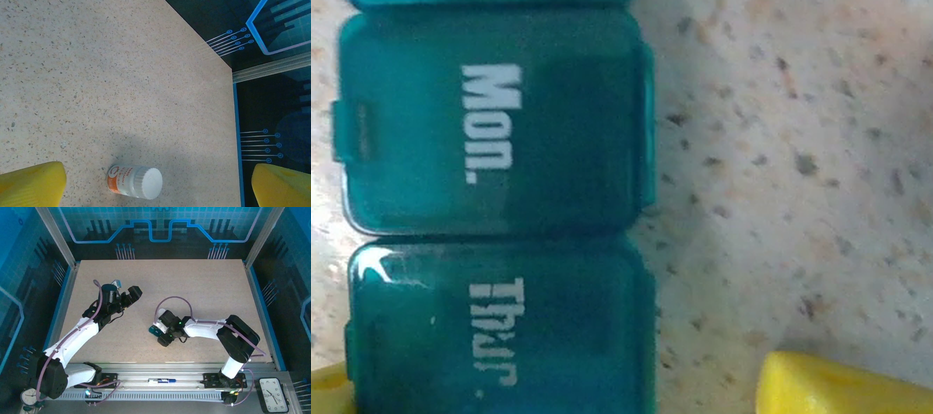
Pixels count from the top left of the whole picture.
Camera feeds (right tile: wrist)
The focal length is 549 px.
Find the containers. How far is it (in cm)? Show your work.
Location: (494, 258)
Edge pixels: (344, 347), (655, 343)
Size in the image = √((655 − 344)² + (347 − 343)²) = 311 px
Real size ≈ 4.2 cm
Depth = focal length × real size ÷ size in the image = 549 × 4.2 ÷ 311 = 7.4 cm
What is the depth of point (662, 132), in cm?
9.2
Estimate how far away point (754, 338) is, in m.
0.093
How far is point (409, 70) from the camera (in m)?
0.068
